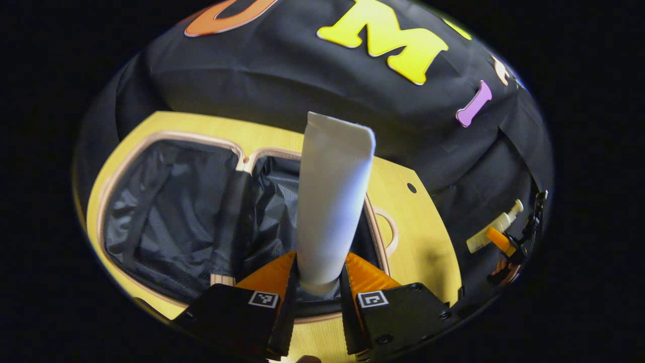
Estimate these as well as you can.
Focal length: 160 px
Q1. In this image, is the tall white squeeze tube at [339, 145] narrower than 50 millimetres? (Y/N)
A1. Y.

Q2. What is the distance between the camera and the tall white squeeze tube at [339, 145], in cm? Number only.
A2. 6.2

